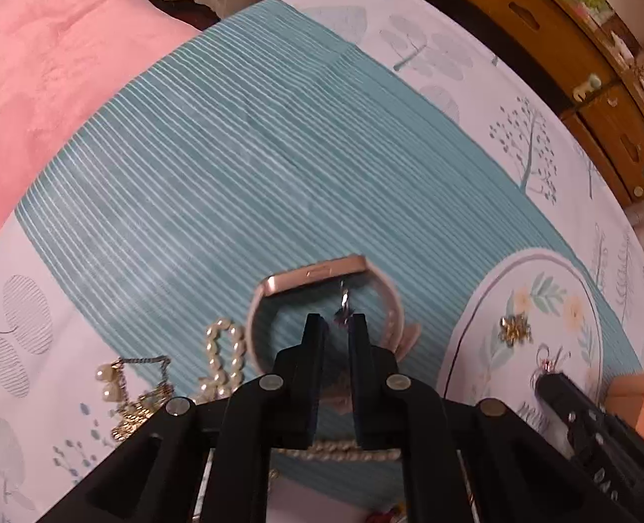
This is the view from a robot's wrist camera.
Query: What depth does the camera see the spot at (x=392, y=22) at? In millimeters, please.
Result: 197mm
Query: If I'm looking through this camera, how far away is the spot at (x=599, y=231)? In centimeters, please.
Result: 21.8cm
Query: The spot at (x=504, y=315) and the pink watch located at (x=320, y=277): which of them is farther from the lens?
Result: The spot at (x=504, y=315)
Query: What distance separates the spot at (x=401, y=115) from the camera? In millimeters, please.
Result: 173mm
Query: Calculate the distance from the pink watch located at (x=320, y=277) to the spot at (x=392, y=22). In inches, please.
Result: 9.0in
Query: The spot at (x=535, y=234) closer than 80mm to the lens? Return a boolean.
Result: False
